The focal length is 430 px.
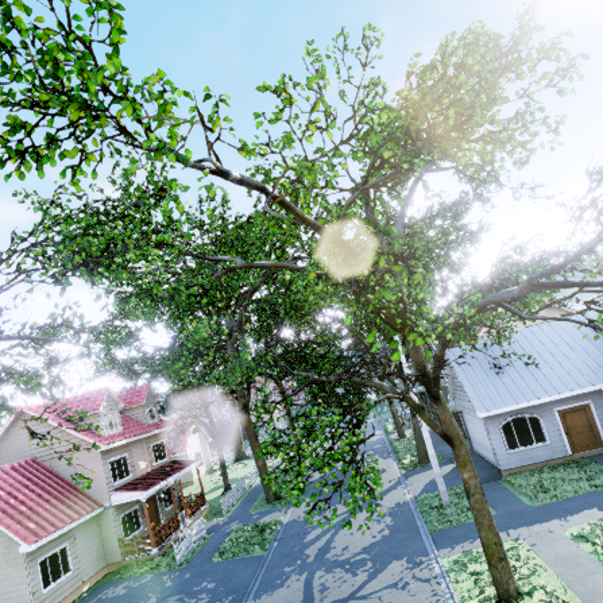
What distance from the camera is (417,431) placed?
27.8 m

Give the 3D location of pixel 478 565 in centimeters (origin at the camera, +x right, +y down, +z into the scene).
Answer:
(557, 841, 1344)

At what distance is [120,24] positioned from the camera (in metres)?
4.81

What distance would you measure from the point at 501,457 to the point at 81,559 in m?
20.9

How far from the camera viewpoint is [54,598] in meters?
17.5

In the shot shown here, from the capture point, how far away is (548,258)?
11.2m

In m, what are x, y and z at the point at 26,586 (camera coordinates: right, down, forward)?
(-11.35, 11.75, 16.67)

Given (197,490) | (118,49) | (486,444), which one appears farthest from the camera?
(197,490)

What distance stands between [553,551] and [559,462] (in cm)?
869

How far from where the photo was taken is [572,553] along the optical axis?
12.8m

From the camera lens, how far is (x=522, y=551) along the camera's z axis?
1365 cm

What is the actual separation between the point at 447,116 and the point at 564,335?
19.7m

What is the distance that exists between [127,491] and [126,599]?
18.2 ft

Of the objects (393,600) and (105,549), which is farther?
(105,549)

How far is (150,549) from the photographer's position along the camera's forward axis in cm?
2128

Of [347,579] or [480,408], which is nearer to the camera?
[347,579]

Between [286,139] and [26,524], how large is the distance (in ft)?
65.0

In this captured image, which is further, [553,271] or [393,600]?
[393,600]

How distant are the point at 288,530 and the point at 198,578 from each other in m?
5.18

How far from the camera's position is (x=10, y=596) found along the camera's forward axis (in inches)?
657

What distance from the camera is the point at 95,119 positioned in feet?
19.0

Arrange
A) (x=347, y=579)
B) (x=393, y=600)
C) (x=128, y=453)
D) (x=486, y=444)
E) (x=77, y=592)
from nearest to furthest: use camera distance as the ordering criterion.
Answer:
(x=393, y=600)
(x=347, y=579)
(x=77, y=592)
(x=486, y=444)
(x=128, y=453)

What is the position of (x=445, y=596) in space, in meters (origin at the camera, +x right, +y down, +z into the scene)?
(4.21, 8.69, 12.35)
